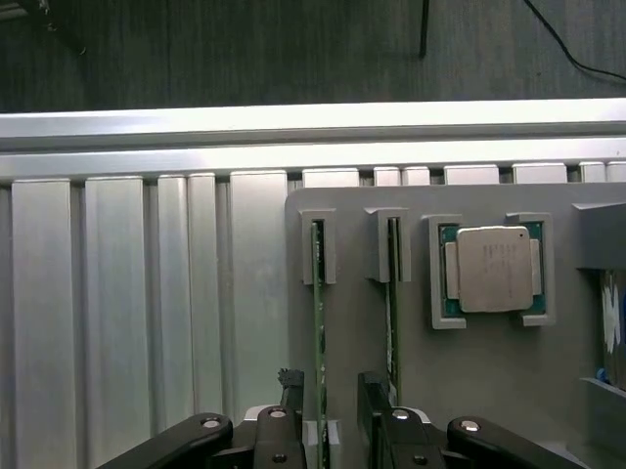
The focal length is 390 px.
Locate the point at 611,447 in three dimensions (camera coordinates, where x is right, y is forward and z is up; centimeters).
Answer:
(15.2, 19.4, -10.6)

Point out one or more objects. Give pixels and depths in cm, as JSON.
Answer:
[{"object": "ram", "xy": [318, 321], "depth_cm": 18.2}, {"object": "grey holder", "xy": [490, 392], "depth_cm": 20.6}]

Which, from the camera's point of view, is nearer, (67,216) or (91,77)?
(67,216)

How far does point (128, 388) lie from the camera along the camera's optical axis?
20.6cm

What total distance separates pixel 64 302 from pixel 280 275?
0.12 meters

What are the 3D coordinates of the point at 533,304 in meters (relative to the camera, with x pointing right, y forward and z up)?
(0.114, 0.197, -0.034)

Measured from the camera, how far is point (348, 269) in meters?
0.21

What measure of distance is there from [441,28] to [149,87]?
2.750 ft

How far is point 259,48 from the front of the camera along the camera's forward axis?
1.06 m

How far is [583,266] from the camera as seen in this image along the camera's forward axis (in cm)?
20.7

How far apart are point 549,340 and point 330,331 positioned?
120mm

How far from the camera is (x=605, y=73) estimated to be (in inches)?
43.79

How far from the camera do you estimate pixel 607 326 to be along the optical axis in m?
0.20

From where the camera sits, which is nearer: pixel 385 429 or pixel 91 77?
pixel 385 429

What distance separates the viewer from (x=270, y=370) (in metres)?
0.21

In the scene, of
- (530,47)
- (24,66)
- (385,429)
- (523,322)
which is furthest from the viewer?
(530,47)

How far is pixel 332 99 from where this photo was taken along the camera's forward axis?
41.94 inches
